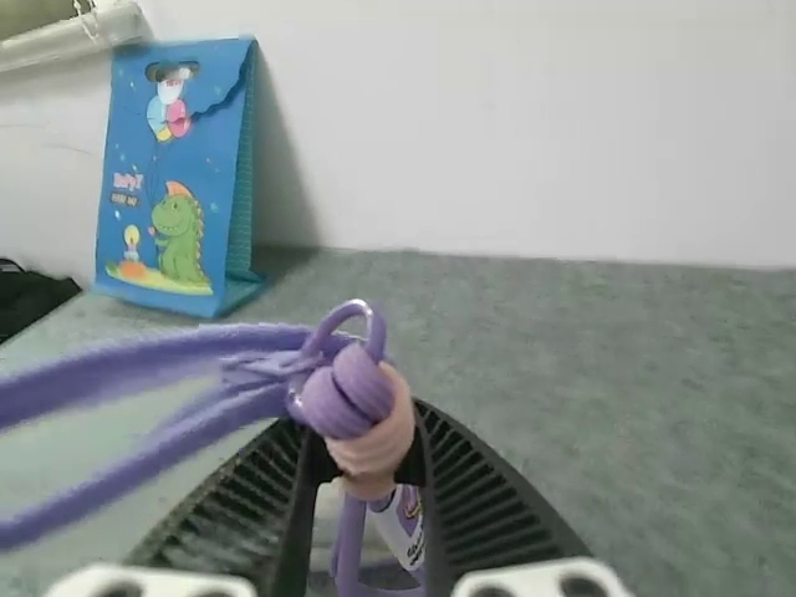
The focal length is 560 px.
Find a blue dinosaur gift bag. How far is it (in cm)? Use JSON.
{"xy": [175, 204], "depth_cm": 55.2}
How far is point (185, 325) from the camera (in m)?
0.545
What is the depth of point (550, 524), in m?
0.086
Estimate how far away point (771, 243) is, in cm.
41.2
